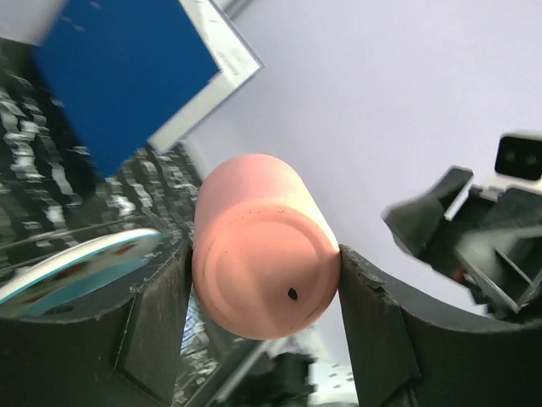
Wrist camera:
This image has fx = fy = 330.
pixel 297,293 or pixel 27,346 nearer camera: Pixel 27,346
farther item, pixel 118,201 vs the pink cup @ 262,246: Pixel 118,201
sensor-to-pixel 285,243 distance: 128 millimeters
distance camera to pixel 54,122: 584 millimeters
